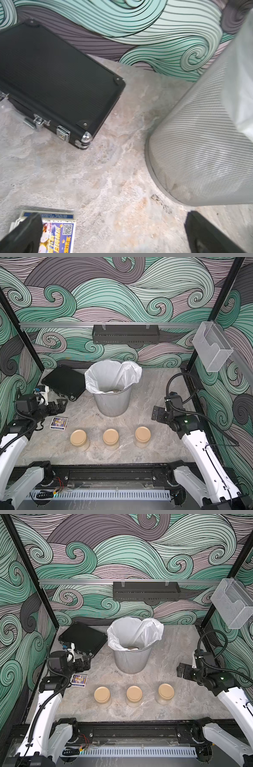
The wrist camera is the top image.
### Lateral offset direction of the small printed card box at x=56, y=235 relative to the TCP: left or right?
Looks like left.

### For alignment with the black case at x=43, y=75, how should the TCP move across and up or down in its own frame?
Shift 0.149 m left and 0.052 m up.

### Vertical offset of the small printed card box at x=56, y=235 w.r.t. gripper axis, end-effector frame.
Offset is 0.159 m down.

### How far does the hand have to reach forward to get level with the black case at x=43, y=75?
The black case at x=43, y=75: 0.264 m.

